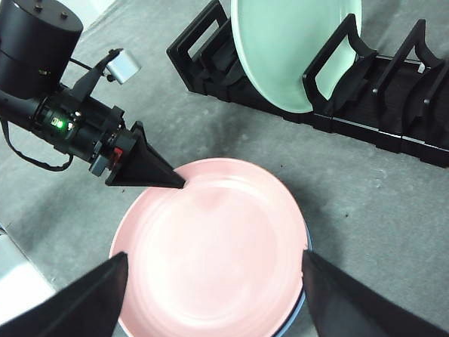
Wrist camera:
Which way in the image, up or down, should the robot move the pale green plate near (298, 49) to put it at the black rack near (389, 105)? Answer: down
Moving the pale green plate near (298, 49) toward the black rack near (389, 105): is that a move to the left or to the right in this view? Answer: right
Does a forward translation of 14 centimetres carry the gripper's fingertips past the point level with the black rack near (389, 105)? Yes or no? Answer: No
